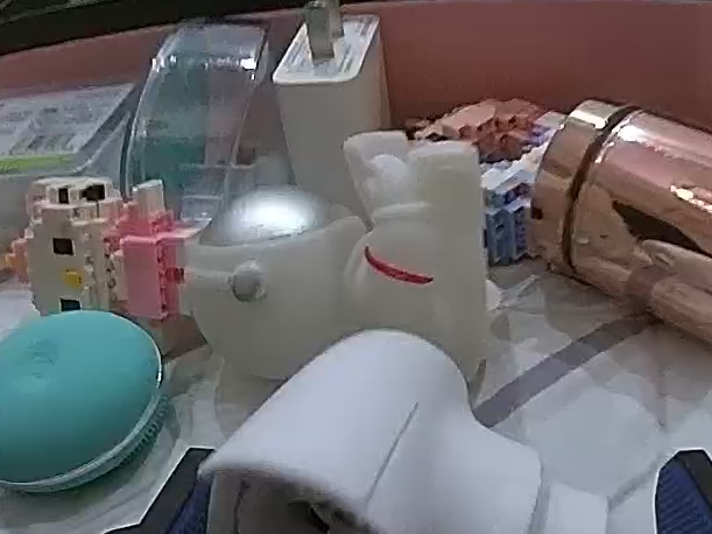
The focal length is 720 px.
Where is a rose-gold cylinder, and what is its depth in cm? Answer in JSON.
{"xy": [672, 218], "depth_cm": 14.1}
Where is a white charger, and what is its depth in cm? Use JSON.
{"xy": [329, 76], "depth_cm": 17.3}
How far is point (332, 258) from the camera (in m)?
0.138
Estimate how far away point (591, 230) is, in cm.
15.4
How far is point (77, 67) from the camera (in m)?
0.218
